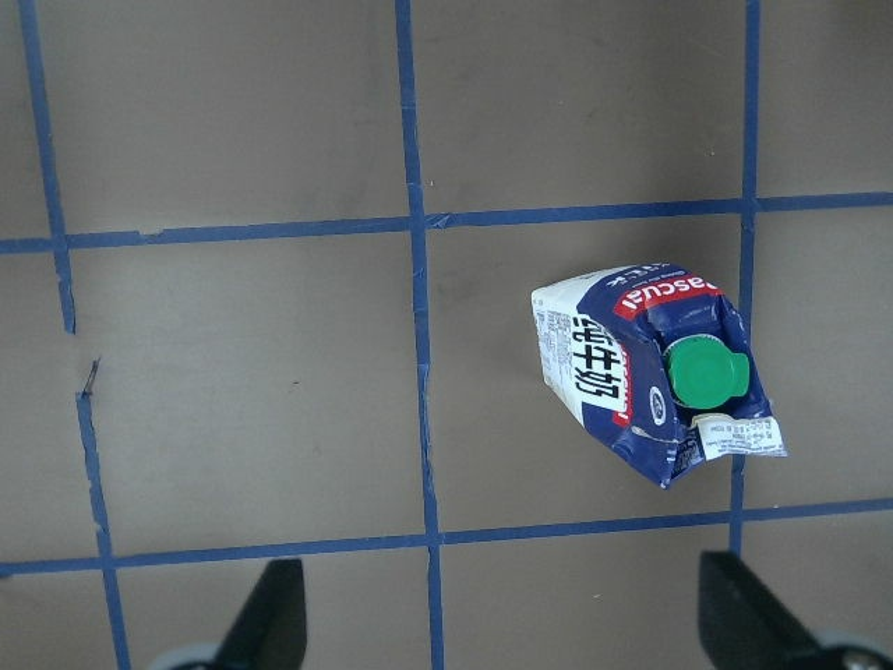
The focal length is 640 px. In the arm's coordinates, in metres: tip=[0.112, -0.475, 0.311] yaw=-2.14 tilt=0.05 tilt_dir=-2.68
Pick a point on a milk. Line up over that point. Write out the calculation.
Milk: at (648, 371)
Where the gripper would land: (449, 364)
Error right in the picture: about 0.086 m
Error up in the picture: about 0.023 m
Picture right, in the arm's axes = (cos(yaw), sin(yaw)) = (cos(-2.14), sin(-2.14)) = (-0.539, -0.842)
Picture up, in the arm's axes = (-sin(yaw), cos(yaw)) = (0.842, -0.539)
Move = error right * picture right + error up * picture up = 0.086 * (-0.539, -0.842) + 0.023 * (0.842, -0.539) = (-0.027, -0.085) m
Target = tip + move = (0.112, -0.475) + (-0.027, -0.085) = (0.085, -0.560) m
Distance to move = sqrt((-0.027)^2 + (-0.085)^2) = 0.089 m
Lined up already (within 0.02 m)? 0.089 >= 0.02, so no
